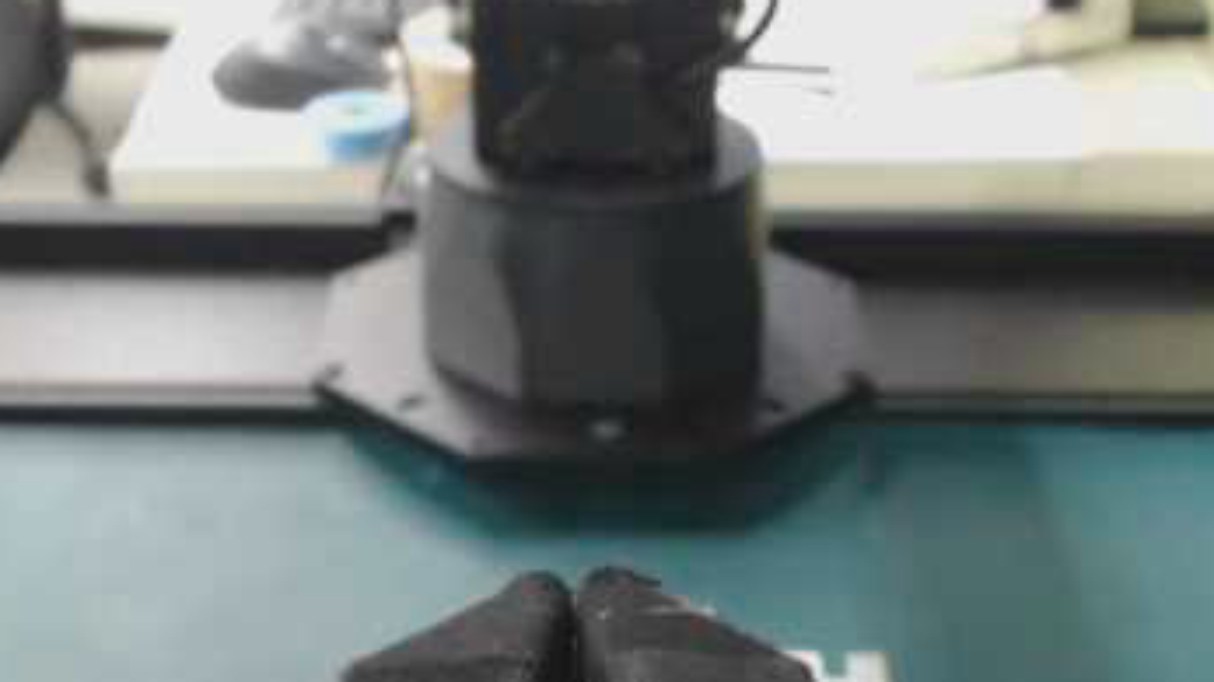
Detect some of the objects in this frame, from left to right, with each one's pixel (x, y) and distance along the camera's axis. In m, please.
1. black computer mouse: [299, 61]; 1.037 m
2. blue tape roll: [348, 127]; 0.986 m

